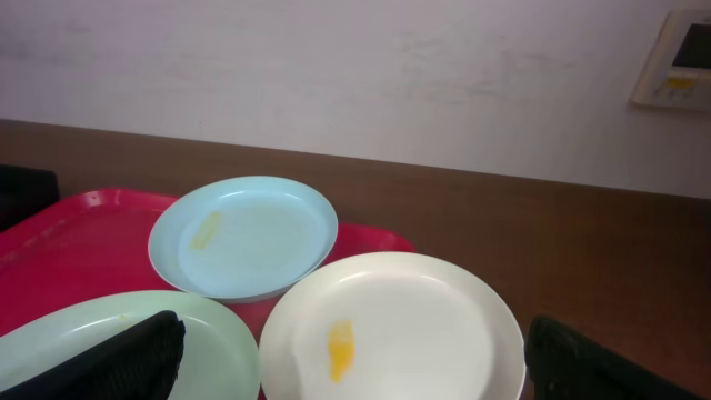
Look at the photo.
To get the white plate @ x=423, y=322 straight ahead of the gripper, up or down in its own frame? Down.
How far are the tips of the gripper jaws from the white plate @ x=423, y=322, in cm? 21.2 cm.
